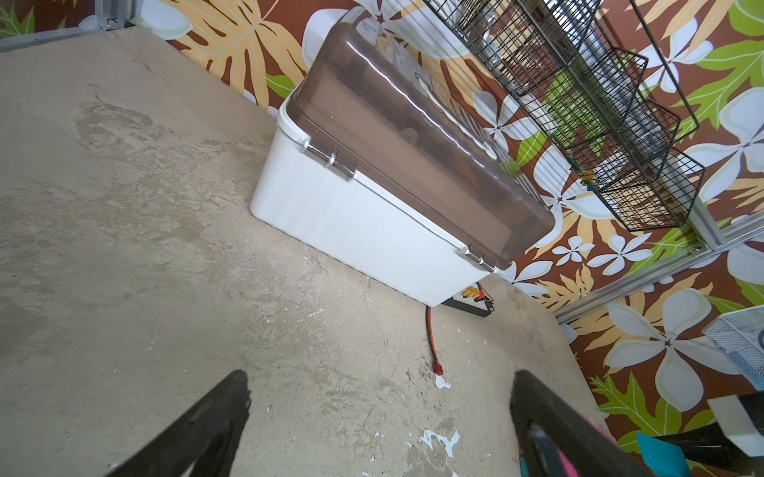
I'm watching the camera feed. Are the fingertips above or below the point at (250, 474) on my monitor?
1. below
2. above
2
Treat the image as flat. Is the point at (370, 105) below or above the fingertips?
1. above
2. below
1
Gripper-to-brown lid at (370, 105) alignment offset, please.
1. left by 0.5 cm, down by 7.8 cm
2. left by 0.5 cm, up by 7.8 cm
2
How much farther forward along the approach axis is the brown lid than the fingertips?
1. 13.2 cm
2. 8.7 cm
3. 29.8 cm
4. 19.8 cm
4
